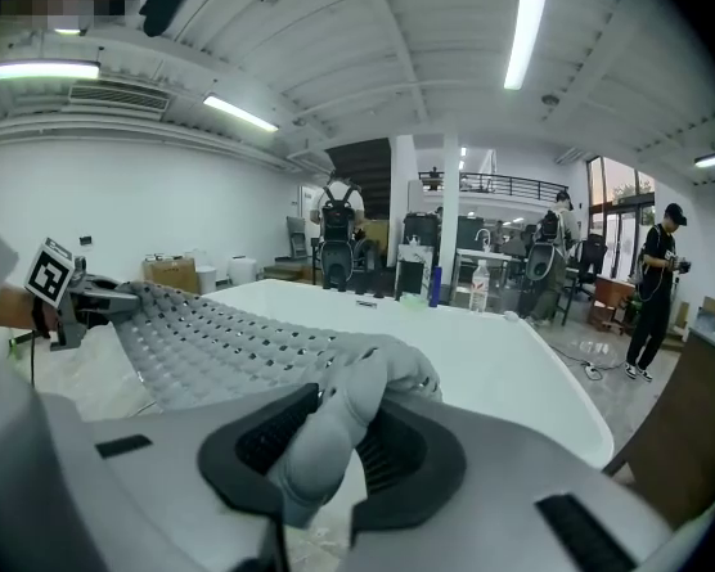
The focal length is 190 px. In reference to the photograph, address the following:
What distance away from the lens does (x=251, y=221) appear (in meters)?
3.567

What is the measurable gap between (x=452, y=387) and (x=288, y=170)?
4956 mm

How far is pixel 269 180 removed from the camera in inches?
148.83

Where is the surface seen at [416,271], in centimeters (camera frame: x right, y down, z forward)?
(75.8, -18.5, 248.2)

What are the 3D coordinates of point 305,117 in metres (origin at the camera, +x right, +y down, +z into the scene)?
(-0.714, -2.527, 2.322)

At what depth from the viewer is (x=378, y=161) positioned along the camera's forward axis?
3450mm

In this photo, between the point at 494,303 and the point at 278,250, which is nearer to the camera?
the point at 494,303

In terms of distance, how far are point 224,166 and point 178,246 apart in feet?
5.551

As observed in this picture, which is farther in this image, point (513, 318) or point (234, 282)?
point (234, 282)

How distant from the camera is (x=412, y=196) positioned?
3.882m

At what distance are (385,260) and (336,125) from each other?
2.497 m

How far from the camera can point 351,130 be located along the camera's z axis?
9.354ft

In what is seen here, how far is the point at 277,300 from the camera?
113.6cm

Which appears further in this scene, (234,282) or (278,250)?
(278,250)

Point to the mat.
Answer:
(217, 337)

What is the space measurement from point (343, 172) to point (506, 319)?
13.749ft

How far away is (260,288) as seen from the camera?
1134mm

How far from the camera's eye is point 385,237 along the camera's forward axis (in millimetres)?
3244
